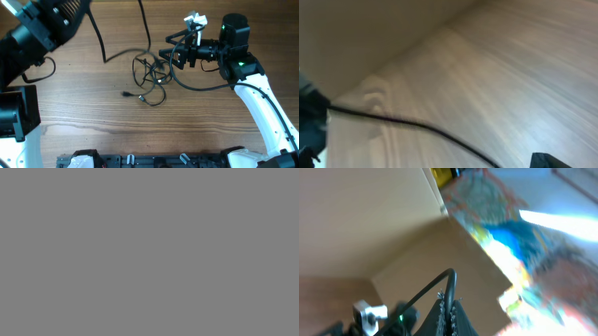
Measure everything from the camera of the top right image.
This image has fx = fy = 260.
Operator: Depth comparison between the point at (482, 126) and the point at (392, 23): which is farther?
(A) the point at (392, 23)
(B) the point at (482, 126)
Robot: (A)
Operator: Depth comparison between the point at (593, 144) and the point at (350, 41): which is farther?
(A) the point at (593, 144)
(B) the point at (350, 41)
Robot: (B)
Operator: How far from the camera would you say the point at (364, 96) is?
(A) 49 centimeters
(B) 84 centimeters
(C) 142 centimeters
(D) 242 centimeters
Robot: (B)
